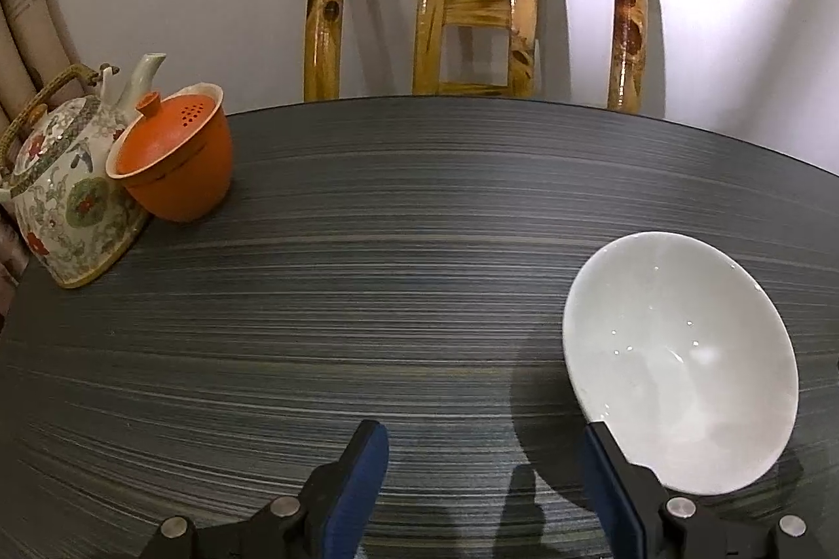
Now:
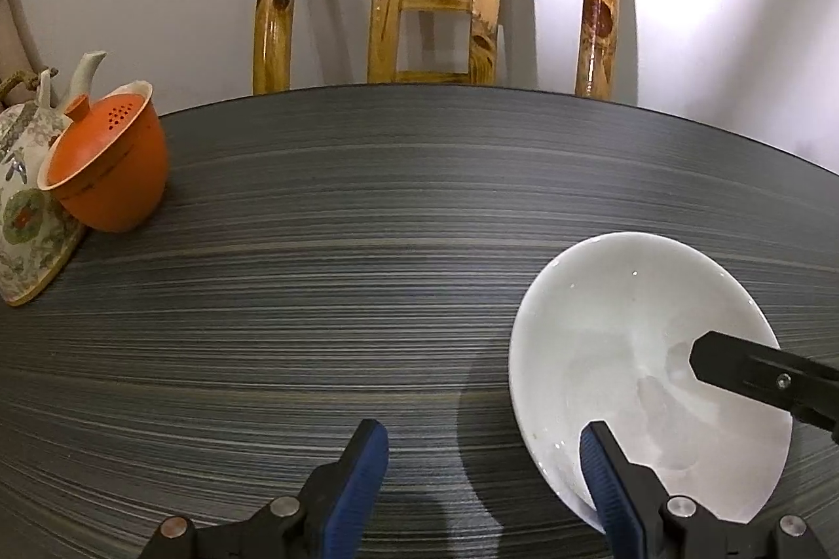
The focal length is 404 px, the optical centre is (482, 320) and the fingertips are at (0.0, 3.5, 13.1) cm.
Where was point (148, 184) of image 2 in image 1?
[214, 179]
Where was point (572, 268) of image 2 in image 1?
[608, 264]
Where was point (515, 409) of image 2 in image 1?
[572, 384]
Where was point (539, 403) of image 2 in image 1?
[588, 383]
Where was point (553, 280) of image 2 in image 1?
[592, 274]
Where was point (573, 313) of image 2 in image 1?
[608, 305]
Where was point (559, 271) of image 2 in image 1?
[596, 266]
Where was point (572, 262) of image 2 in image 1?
[607, 258]
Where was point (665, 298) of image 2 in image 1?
[692, 295]
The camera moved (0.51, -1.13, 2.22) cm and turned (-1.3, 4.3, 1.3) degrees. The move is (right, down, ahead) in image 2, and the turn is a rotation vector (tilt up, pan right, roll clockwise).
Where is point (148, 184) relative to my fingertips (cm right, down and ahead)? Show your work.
Same point in image 1: (214, 179)
Lens distortion: too large to triangulate
Depth by eye ≈ 16.2 cm
Right of the camera ≈ -19.2 cm
Down from the camera ≈ -7.8 cm
From the fingertips = (right, down, depth) - fingertips = (-19.2, -7.8, 16.2) - (0.0, 3.5, 13.1) = (-19.2, -11.3, 3.1) cm
Would closing now pinch that exact spot? no
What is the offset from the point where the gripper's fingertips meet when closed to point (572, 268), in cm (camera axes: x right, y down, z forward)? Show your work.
Same point in image 1: (608, 264)
Lens distortion: too large to triangulate
Depth by eye ≈ 13.4 cm
Right of the camera = (x - centre x) * depth / focal length = (572 - 482) * 13.4 / 404 = 3.0 cm
Down from the camera = (y - centre y) * depth / focal length = (268 - 320) * 13.4 / 404 = -1.7 cm
From the fingertips = (right, down, depth) - fingertips = (3.0, -1.7, 13.4) - (0.0, 3.5, 13.1) = (3.0, -5.2, 0.3) cm
Would closing now pinch that exact spot? no
